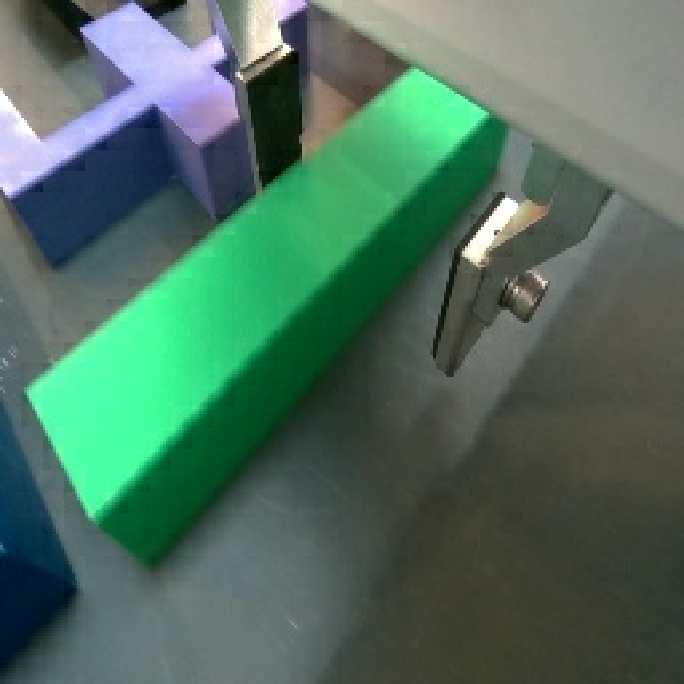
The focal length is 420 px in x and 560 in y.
estimated depth of the spot at x=145, y=428	11 centimeters
farther from viewpoint the spot at x=209, y=65 vs the spot at x=161, y=533	the spot at x=209, y=65
the spot at x=177, y=199 depth estimate	20 centimeters
measured depth of the spot at x=495, y=153	19 centimeters
real distance the spot at x=177, y=199 to the spot at x=209, y=65	5 centimeters
the spot at x=573, y=356 depth value	16 centimeters
depth to the spot at x=257, y=38	15 centimeters
real distance the spot at x=573, y=356 to the spot at x=161, y=533	15 centimeters
